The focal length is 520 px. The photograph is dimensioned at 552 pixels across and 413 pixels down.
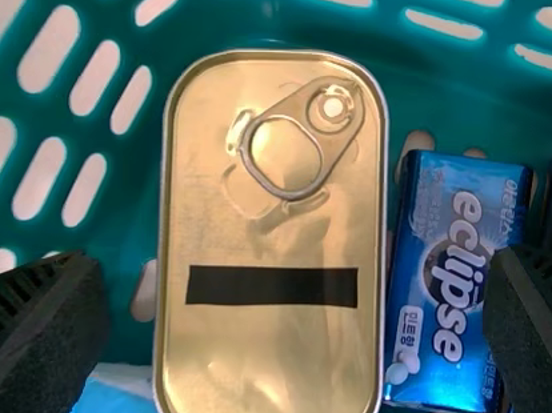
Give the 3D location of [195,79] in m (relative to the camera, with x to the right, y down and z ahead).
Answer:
(-0.020, -0.033, 0.137)

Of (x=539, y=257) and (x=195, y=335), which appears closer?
(x=539, y=257)

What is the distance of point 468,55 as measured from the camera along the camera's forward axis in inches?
6.19

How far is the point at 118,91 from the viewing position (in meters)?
0.157

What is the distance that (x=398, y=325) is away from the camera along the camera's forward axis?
5.97 inches

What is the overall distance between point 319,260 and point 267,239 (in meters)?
0.014

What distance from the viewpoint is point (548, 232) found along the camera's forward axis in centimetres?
14.1

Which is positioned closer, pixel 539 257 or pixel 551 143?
pixel 539 257

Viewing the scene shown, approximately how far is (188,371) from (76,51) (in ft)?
0.278

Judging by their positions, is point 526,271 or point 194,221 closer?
point 526,271

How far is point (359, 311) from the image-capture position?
12.9cm

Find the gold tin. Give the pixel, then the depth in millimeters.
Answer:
[266,365], 130 millimeters

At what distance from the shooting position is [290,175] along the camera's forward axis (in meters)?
0.133

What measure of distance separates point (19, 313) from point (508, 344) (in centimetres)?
9.1

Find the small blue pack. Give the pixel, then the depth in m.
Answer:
[447,279], 0.151 m

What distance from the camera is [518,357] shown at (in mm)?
93

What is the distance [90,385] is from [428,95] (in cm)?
13.6

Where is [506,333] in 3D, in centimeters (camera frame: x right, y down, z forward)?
(4.6, 2.6, 10.0)

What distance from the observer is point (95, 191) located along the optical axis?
0.162 meters
